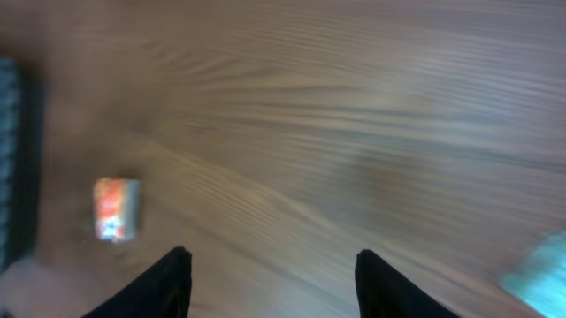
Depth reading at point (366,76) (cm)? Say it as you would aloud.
Twenty-five centimetres
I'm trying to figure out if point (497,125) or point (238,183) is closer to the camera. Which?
Point (497,125)
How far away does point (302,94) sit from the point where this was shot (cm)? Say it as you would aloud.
Twenty-eight centimetres
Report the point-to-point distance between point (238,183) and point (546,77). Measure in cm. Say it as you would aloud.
Twenty-seven centimetres
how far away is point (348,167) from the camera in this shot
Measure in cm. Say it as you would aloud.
Twenty-six centimetres
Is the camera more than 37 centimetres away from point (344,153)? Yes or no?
No
